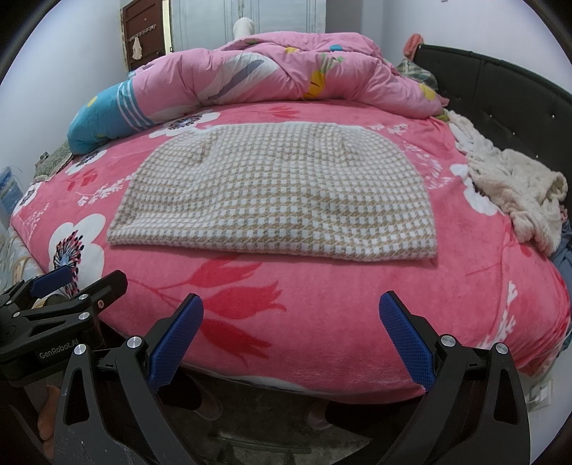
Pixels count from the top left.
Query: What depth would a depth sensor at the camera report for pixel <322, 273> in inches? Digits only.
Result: 9
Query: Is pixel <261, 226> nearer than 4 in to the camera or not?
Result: no
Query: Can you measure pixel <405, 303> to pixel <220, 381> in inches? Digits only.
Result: 24
